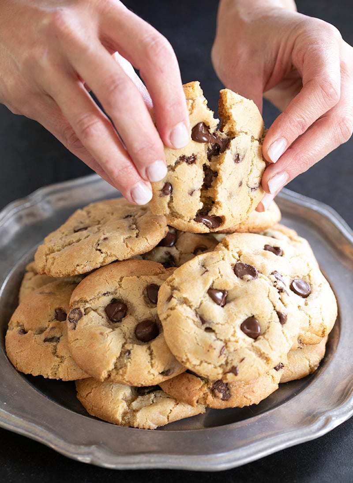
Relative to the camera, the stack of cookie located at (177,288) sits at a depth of 35.6 cm.
